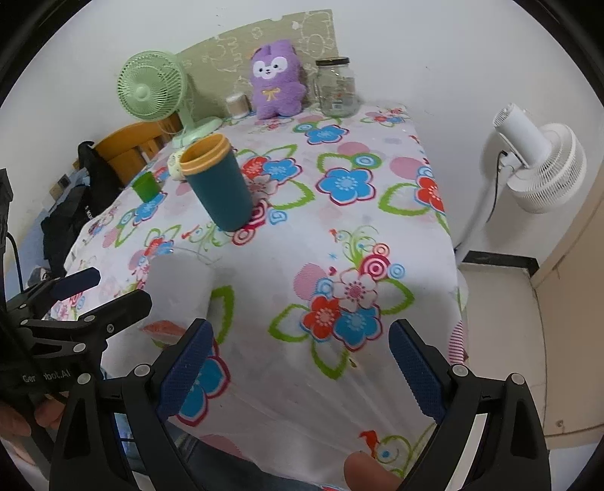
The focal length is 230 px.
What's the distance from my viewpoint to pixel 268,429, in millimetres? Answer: 145 millimetres
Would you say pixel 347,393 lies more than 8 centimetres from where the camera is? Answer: yes
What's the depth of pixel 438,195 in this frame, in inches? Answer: 10.2 inches
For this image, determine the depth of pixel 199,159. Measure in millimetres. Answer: 195 millimetres
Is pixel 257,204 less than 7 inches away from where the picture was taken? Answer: no
